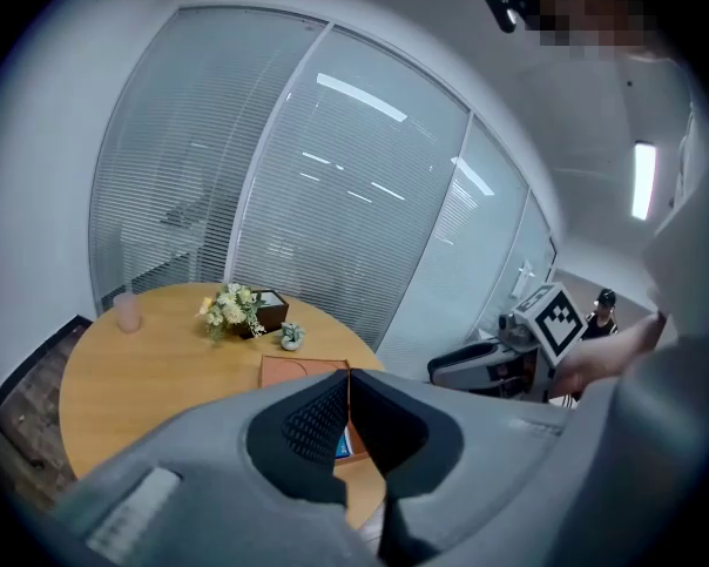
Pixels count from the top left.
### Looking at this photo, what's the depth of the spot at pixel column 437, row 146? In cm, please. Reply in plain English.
It's about 94 centimetres away.

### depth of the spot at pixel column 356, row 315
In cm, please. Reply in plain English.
Its depth is about 120 centimetres.

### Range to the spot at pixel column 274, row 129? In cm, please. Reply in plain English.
Looks like 67 centimetres.

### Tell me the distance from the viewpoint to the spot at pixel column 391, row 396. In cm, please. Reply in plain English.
The depth is 7 centimetres.

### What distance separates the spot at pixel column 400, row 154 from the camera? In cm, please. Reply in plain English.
About 90 centimetres.

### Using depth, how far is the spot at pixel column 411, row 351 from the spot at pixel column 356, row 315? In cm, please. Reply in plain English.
Approximately 72 centimetres.

